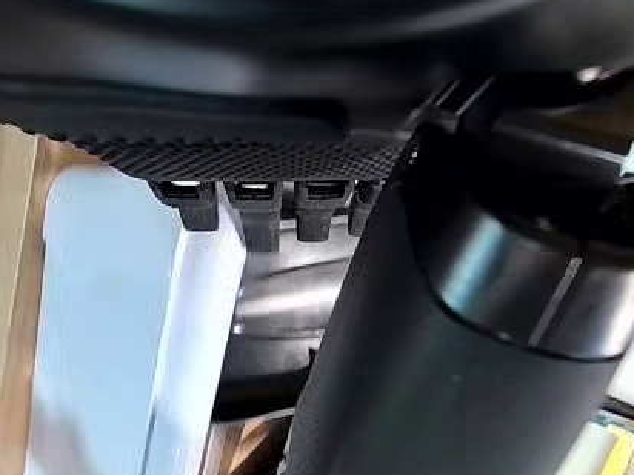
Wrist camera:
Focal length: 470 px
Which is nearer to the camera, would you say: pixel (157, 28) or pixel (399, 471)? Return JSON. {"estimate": "pixel (157, 28)"}
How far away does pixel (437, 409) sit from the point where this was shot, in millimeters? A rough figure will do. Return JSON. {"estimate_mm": 60}
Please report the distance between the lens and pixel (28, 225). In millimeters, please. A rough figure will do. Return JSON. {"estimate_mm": 365}
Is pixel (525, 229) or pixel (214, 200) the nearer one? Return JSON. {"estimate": "pixel (525, 229)"}
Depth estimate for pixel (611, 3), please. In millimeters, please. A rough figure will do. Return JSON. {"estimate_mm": 43}
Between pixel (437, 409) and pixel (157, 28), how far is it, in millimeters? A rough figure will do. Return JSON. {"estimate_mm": 54}
